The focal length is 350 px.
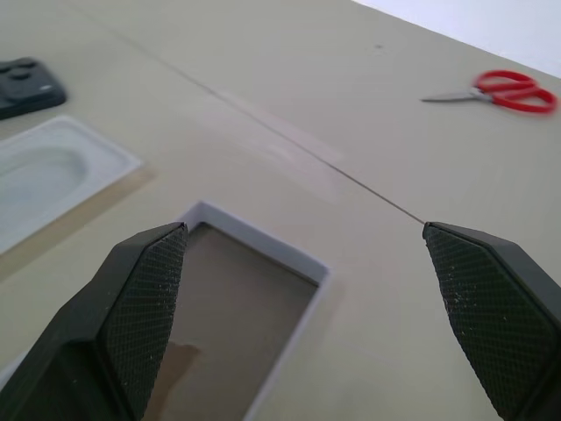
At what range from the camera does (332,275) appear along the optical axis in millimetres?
199

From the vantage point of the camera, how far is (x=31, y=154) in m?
0.249

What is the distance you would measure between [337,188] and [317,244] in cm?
5.9

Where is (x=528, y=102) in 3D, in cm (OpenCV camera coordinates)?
(28.5, -12.2, 38.7)

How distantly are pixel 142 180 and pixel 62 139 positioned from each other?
0.083m

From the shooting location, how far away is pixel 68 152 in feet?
0.837

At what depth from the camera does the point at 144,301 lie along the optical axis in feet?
0.230

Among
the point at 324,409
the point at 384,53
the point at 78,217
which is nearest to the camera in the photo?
the point at 324,409

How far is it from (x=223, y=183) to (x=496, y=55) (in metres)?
0.450

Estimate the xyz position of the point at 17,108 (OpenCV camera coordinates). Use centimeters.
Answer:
(-21.0, -8.3, 27.6)

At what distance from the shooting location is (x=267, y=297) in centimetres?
19.4

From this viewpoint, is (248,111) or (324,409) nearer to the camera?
(324,409)

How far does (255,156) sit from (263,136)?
28mm

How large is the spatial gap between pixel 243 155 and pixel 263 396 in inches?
6.89

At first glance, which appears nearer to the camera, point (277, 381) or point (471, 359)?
point (471, 359)

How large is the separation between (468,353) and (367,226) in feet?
0.506

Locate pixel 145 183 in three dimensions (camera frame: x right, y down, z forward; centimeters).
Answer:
(-9.0, -1.8, 23.8)

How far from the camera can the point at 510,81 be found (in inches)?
16.16

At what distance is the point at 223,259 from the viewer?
0.208 metres

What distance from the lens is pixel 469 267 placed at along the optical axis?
0.262ft

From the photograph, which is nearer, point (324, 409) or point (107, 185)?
point (324, 409)

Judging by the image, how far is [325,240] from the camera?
0.712 feet

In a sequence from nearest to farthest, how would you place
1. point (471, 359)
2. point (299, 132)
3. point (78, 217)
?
point (471, 359) → point (78, 217) → point (299, 132)
